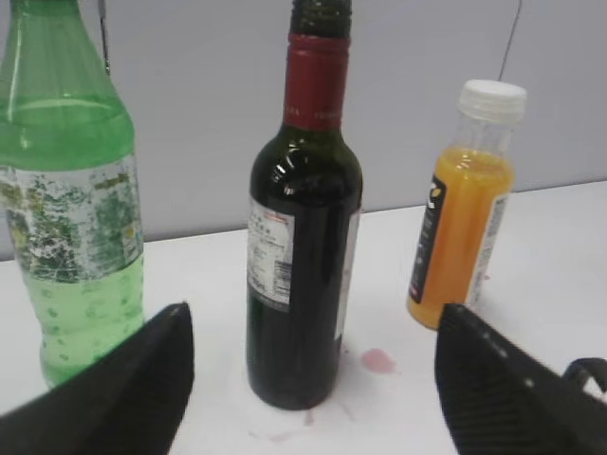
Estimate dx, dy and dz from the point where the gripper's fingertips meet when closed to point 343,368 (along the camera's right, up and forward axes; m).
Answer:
(0.022, -0.070, 0.187)

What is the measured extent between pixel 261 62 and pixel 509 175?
222 millimetres

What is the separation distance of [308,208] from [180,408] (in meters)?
0.126

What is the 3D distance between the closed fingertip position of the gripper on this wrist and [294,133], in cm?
12.6

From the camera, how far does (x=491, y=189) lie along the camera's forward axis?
298 millimetres

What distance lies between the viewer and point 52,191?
21.0 cm

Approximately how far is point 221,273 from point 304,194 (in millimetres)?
195

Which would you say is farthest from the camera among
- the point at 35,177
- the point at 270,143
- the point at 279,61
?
the point at 279,61

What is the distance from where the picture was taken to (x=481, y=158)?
0.988 ft

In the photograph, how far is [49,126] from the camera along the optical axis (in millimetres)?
198

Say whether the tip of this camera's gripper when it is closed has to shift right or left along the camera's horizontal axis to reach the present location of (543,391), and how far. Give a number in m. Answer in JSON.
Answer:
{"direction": "right", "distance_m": 0.038}

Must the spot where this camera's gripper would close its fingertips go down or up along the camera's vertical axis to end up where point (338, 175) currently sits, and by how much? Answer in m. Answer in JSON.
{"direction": "up", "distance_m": 0.051}

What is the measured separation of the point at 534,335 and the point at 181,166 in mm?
319

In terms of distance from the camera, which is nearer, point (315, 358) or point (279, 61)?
point (315, 358)

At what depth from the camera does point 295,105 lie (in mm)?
218

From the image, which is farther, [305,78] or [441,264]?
[441,264]

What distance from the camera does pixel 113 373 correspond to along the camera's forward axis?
83 mm

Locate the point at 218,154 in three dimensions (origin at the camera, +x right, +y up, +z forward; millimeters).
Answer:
(-80, 54, 425)

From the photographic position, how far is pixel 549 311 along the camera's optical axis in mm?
379

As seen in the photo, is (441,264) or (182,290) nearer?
(441,264)

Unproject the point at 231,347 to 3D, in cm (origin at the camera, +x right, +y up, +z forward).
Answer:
(-5.1, -9.1, 31.8)

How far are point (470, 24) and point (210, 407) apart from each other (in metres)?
0.407

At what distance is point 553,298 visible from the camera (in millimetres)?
396

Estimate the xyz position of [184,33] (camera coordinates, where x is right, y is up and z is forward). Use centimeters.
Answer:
(-9.6, 14.1, 36.7)

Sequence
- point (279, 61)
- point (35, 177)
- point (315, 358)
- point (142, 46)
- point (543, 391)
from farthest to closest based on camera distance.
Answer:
1. point (279, 61)
2. point (142, 46)
3. point (315, 358)
4. point (35, 177)
5. point (543, 391)

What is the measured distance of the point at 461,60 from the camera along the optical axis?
0.470 metres

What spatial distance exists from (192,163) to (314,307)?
0.223 metres
